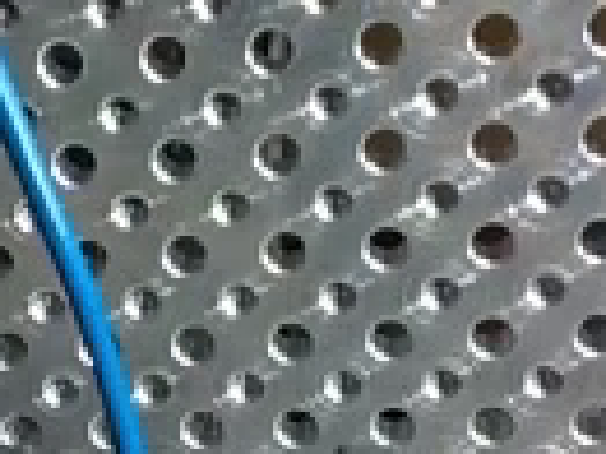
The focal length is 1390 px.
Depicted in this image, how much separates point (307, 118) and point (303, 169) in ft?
0.033

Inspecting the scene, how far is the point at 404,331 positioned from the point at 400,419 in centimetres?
2.0

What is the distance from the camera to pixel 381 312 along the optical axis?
280 mm

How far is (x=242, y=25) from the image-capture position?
0.853 ft

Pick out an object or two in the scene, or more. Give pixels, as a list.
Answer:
- blue cable [11, 99]

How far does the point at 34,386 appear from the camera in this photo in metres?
0.290

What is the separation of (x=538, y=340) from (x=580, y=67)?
0.180 feet

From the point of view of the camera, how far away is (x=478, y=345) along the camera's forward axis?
284mm

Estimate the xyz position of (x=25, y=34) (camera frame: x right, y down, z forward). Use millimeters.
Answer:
(-52, -36, 262)

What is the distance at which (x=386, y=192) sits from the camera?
0.889ft

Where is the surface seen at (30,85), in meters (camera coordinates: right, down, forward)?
(-0.052, -0.027, 0.266)

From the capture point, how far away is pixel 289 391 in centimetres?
28.8

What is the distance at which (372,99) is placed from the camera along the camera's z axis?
264 millimetres

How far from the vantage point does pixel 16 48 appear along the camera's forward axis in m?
0.263

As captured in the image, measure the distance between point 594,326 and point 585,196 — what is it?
1.20 inches
